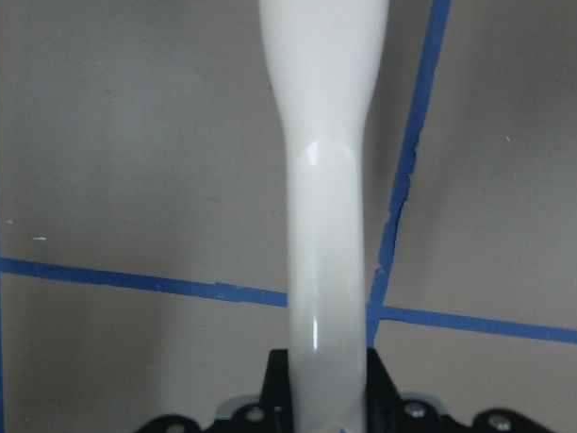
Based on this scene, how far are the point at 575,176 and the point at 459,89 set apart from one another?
0.294 feet

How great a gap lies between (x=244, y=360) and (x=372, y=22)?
0.746 ft

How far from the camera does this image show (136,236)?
0.264 metres

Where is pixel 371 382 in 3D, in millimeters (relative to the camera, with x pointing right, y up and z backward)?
(26, -51, -133)

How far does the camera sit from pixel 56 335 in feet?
0.920

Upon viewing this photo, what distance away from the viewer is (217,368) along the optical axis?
288mm

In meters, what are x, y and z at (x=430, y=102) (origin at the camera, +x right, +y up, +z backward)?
(0.079, 0.064, -0.244)

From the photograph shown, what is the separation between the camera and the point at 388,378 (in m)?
0.134

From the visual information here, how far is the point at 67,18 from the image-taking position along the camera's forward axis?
0.232 meters

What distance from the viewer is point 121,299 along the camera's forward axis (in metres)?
0.274

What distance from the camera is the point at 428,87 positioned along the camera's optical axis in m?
0.242

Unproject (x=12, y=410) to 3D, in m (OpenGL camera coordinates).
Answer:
(-0.187, -0.132, -0.295)

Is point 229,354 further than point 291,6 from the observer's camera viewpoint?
Yes

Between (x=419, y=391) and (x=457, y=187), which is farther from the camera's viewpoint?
(x=419, y=391)

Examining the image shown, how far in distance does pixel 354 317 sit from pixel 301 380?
0.023 meters

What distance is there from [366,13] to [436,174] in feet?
0.497

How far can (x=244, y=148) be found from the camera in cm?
25.1

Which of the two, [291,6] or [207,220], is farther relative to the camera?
[207,220]

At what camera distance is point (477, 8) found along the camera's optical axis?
0.232 meters

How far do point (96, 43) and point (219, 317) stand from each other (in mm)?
173

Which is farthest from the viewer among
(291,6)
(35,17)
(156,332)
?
(156,332)

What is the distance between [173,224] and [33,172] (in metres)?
0.085

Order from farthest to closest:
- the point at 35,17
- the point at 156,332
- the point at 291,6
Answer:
the point at 156,332 > the point at 35,17 > the point at 291,6
